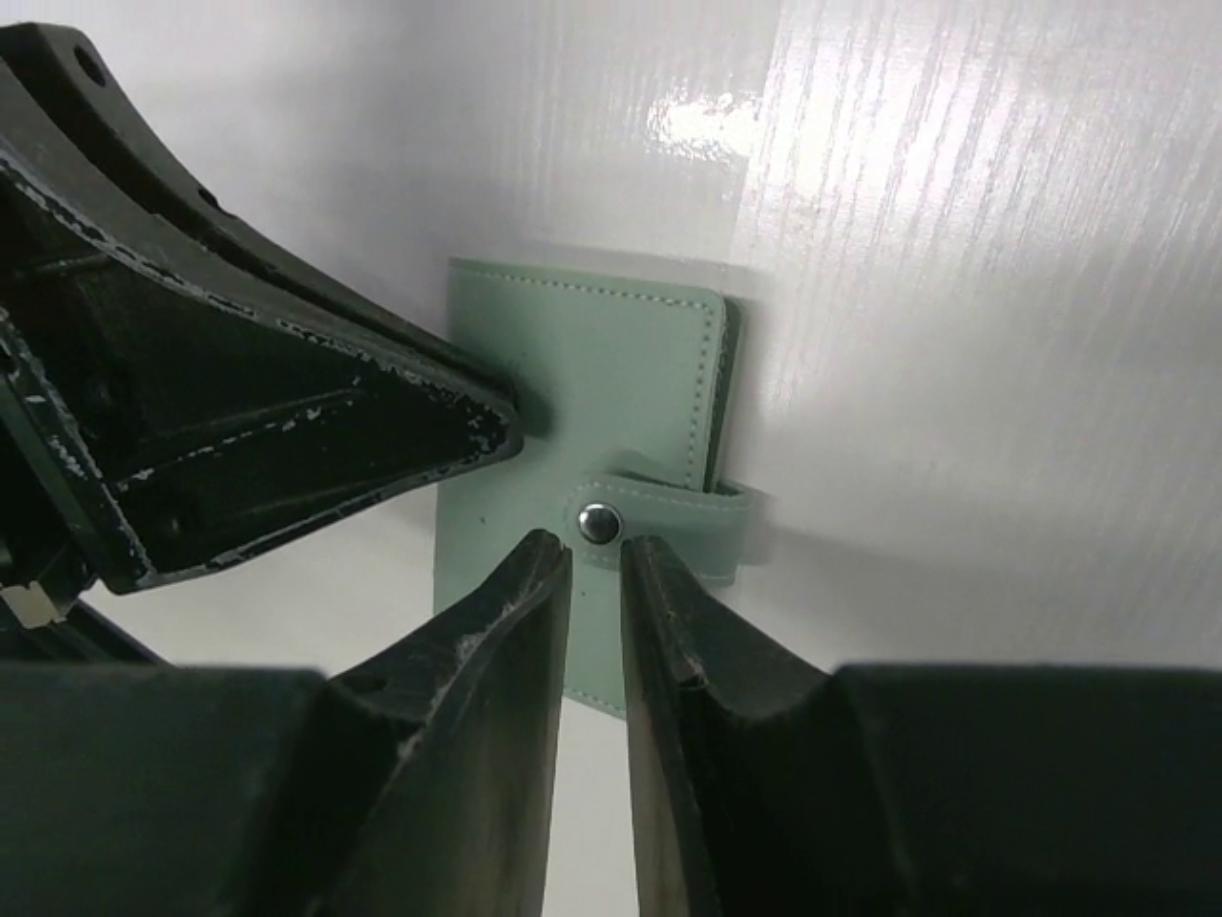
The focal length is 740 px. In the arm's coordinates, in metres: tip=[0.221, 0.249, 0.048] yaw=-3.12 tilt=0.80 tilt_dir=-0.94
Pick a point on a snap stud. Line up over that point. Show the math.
Snap stud: at (602, 522)
Going straight down, the gripper lands at: (651, 513)
Gap right in the picture ≈ -0.011 m
Gap up in the picture ≈ -0.003 m
Picture right, in the arm's axes = (cos(yaw), sin(yaw)) = (cos(-3.12), sin(-3.12)) = (-1.000, -0.022)
Picture up, in the arm's axes = (-sin(yaw), cos(yaw)) = (0.022, -1.000)
Move = gap right * picture right + gap up * picture up = -0.011 * (-1.000, -0.022) + (-0.003) * (0.022, -1.000) = (0.011, 0.003) m
Target = tip + move = (0.221, 0.249) + (0.011, 0.003) = (0.232, 0.252) m
Length of the move = sqrt(0.011^2 + 0.003^2) = 0.011 m
Lined up already (within 0.02 m)? 0.011 < 0.02, so yes
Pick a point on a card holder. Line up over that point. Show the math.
Card holder: at (594, 365)
Going straight down, the gripper lands at: (651, 513)
Gap right in the picture ≈ -0.017 m
Gap up in the picture ≈ 0.032 m
Picture right, in the arm's axes = (cos(yaw), sin(yaw)) = (cos(-3.12), sin(-3.12)) = (-1.000, -0.022)
Picture up, in the arm's axes = (-sin(yaw), cos(yaw)) = (0.022, -1.000)
Move = gap right * picture right + gap up * picture up = -0.017 * (-1.000, -0.022) + 0.032 * (0.022, -1.000) = (0.018, -0.032) m
Target = tip + move = (0.221, 0.249) + (0.018, -0.032) = (0.239, 0.217) m
Length of the move = sqrt(0.018^2 + (-0.032)^2) = 0.037 m
Lined up already (within 0.02 m)? 0.037 >= 0.02, so no
